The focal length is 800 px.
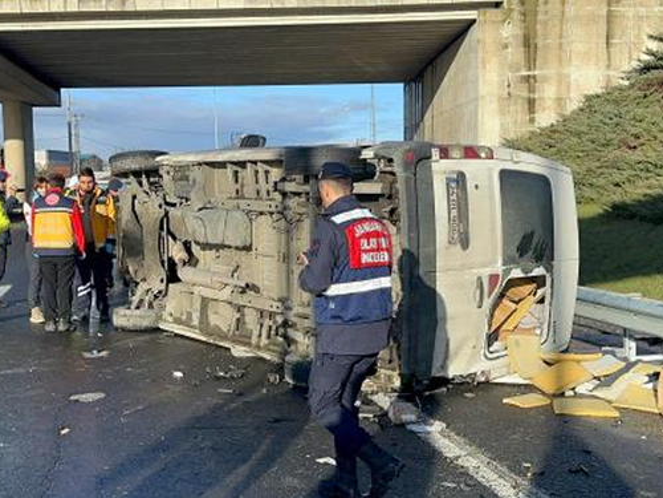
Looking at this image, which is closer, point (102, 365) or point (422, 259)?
point (422, 259)

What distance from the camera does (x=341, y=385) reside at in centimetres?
395

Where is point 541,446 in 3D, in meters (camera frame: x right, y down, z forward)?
(1.26, 1.19, 4.80)

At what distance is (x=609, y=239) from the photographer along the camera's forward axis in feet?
46.9

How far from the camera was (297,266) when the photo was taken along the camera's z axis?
6399 mm

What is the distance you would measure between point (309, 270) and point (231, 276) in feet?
11.0

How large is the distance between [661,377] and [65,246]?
19.8 ft

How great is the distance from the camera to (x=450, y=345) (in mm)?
5670

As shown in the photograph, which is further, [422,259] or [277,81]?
[277,81]

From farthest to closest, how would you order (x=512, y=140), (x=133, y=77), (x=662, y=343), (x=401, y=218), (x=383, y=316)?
(x=133, y=77) → (x=512, y=140) → (x=662, y=343) → (x=401, y=218) → (x=383, y=316)

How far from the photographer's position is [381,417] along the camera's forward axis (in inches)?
209

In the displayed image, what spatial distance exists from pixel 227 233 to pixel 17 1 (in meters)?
20.0

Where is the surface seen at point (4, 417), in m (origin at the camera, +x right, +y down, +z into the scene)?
(-2.20, 1.13, 5.45)

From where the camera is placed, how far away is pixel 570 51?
77.2 ft

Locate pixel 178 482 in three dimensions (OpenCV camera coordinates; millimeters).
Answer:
(-799, 1219, 4211)

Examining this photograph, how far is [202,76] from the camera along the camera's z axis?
3307 cm

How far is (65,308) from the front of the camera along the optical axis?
8575mm

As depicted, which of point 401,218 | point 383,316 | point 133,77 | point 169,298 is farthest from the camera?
point 133,77

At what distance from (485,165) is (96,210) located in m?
5.37

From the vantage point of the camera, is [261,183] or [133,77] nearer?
[261,183]

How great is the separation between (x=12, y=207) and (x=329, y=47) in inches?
713

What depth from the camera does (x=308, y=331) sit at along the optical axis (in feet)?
20.2

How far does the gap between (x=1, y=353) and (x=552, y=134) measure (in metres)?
17.5
